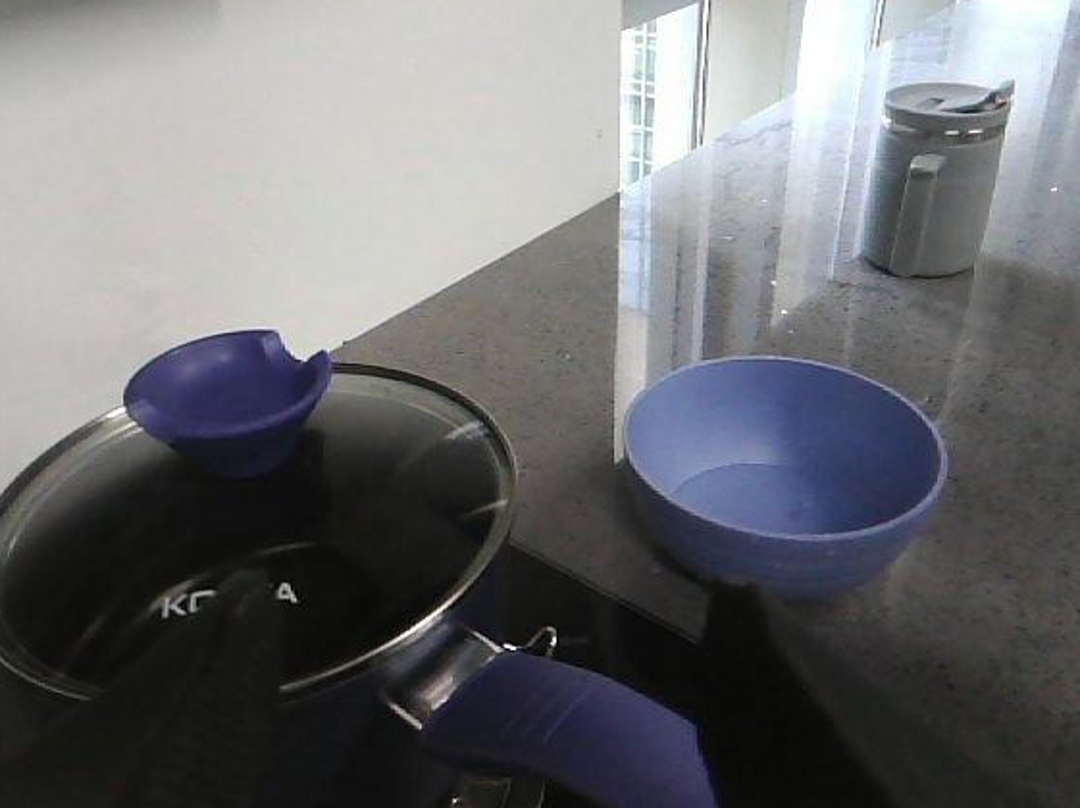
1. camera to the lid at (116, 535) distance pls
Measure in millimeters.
The camera is 291 mm from the lid at (116, 535).
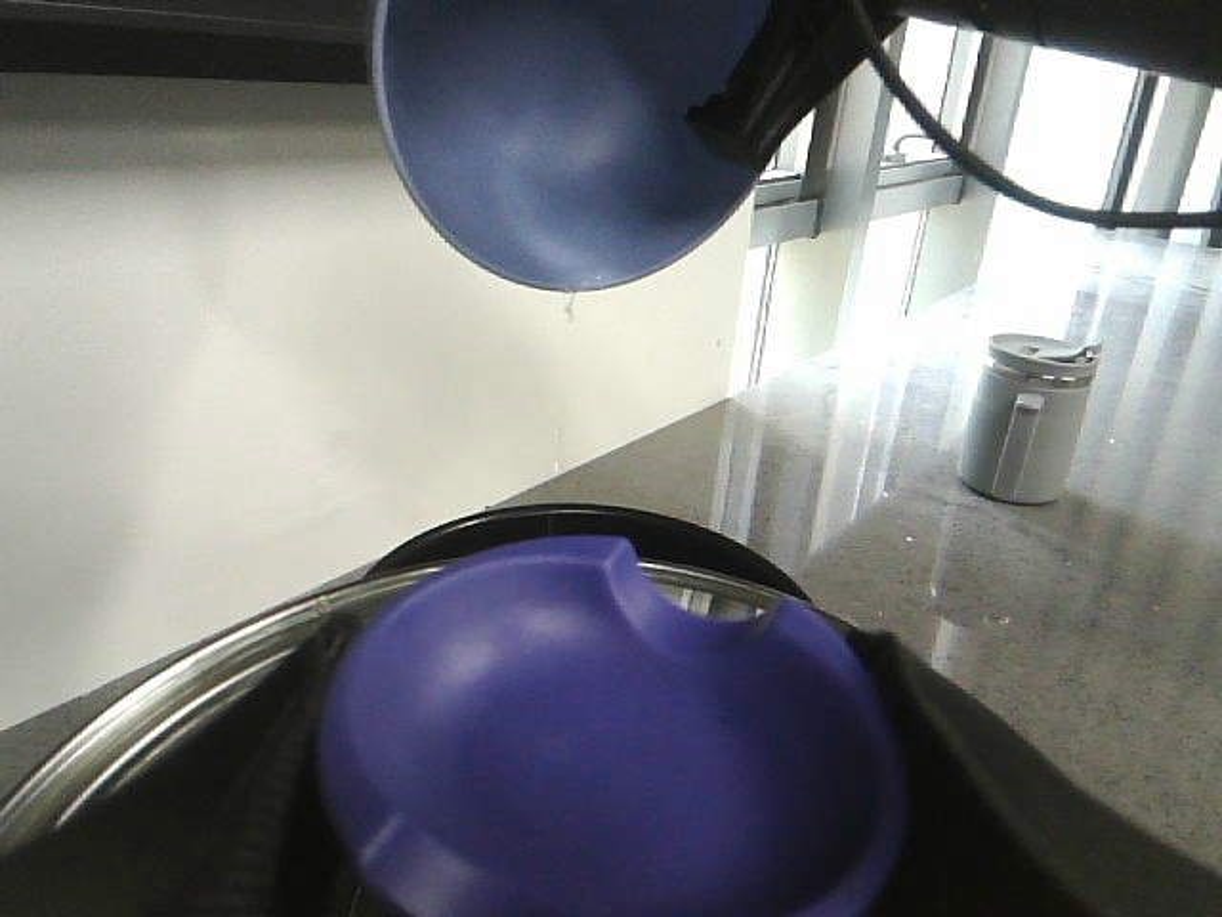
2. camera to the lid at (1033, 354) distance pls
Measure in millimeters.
The camera is 778 mm from the lid at (1033, 354).
